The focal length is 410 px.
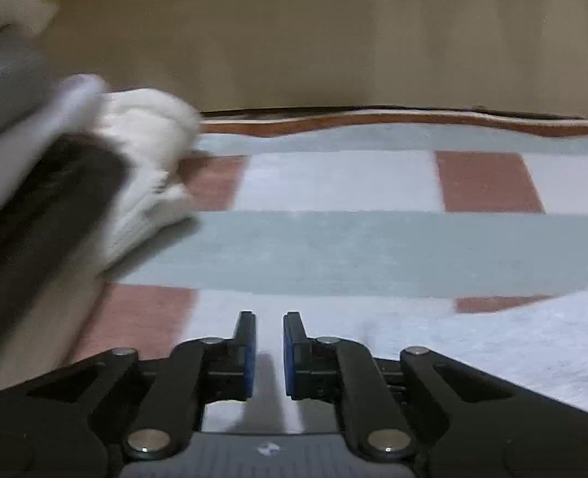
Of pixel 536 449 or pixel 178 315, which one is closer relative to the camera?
pixel 536 449

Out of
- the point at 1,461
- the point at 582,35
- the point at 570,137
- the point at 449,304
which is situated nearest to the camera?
the point at 1,461

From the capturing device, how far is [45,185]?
0.19 m

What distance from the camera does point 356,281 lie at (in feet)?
0.71

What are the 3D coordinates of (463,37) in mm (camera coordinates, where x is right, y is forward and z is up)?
(138, 278, 159)

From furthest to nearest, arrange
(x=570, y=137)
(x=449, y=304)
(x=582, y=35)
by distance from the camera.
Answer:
(x=570, y=137) > (x=582, y=35) > (x=449, y=304)

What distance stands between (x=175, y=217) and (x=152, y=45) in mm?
187

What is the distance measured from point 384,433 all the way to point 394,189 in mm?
219

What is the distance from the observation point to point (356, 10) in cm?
28.1

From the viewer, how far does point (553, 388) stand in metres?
0.15

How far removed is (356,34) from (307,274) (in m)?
0.20

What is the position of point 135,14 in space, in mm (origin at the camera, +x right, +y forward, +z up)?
(-138, 305, 200)

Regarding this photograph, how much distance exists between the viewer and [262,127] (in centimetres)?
33.5

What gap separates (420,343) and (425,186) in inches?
4.91

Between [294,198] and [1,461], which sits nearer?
[1,461]

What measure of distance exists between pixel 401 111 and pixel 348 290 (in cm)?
19.1

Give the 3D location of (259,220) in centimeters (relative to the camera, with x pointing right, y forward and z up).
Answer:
(-2.2, 25.4, 1.1)

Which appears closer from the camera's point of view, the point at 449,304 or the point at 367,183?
the point at 449,304

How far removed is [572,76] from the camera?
0.27 meters

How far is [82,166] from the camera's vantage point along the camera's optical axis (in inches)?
8.53

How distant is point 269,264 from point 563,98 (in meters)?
0.29

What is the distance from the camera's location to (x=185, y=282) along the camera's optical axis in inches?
8.79

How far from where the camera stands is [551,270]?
7.95 inches
